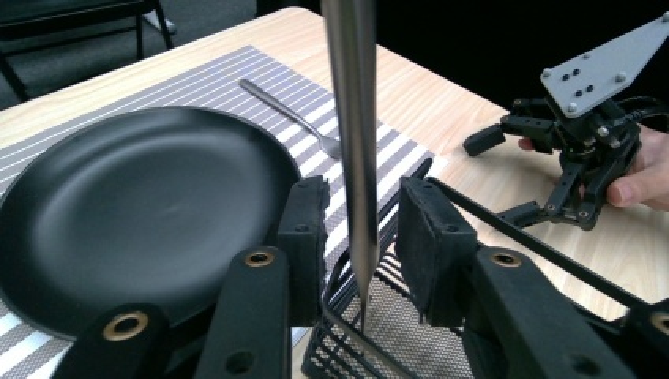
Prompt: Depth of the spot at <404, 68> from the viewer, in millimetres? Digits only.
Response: 464

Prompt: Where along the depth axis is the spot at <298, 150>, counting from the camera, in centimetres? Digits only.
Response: 34.0

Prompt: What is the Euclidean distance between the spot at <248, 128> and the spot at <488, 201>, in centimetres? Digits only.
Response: 23.8

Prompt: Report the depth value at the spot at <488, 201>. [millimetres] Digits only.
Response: 333

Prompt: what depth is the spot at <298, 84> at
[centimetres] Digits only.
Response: 40.9

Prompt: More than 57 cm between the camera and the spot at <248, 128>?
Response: no

